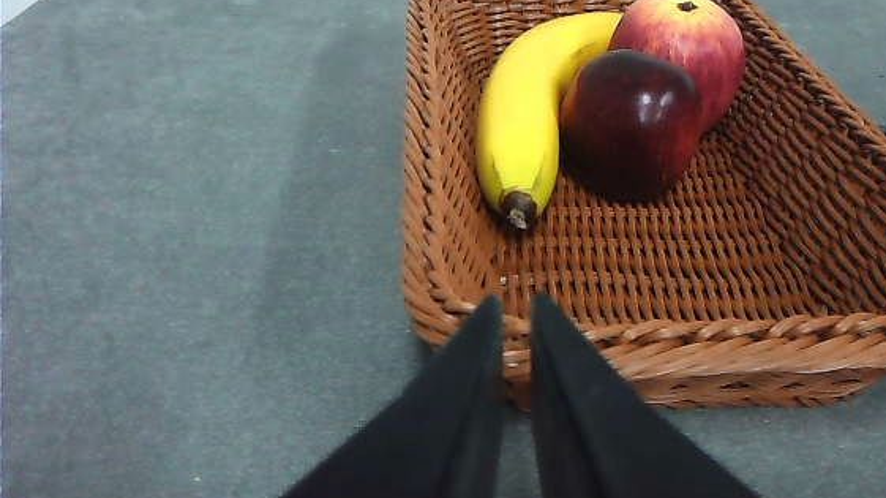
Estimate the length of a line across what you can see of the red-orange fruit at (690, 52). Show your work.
Real size ≈ 6.7 cm
Edge pixels: (639, 1), (733, 94)
Size in pixels = sqrt((733 - 639)^2 + (94 - 1)^2) = 132 px
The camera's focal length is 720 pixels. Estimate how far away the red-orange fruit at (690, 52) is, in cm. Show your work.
Depth = focal length * real size / size in pixels = 720 * 6.7 / 132 = 36.5 cm
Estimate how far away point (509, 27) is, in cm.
43.2
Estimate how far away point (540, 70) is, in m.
0.35
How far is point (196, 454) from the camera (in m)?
0.23
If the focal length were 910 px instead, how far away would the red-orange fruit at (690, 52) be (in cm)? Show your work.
Depth = focal length * real size / size in pixels = 910 * 6.7 / 132 = 46.2 cm
